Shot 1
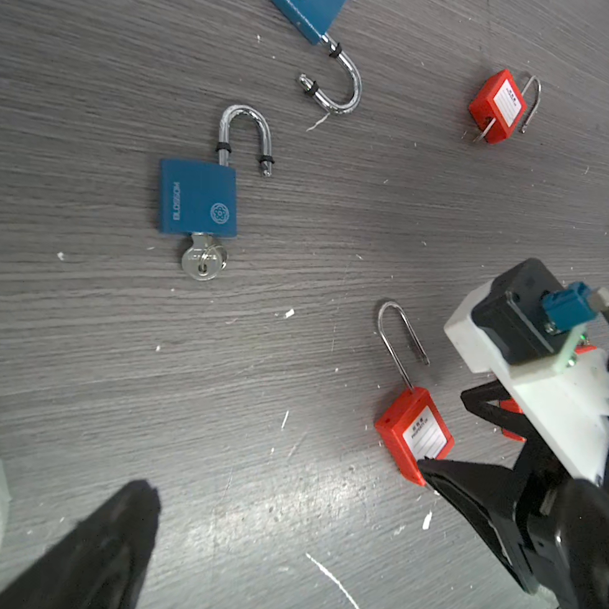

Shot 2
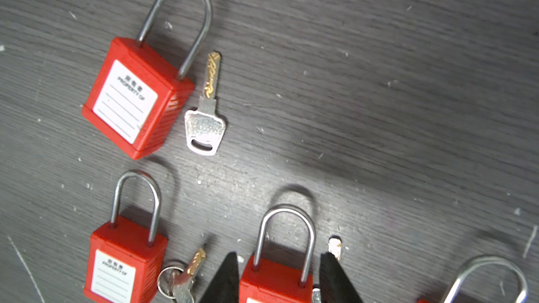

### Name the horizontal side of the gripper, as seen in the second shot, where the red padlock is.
left

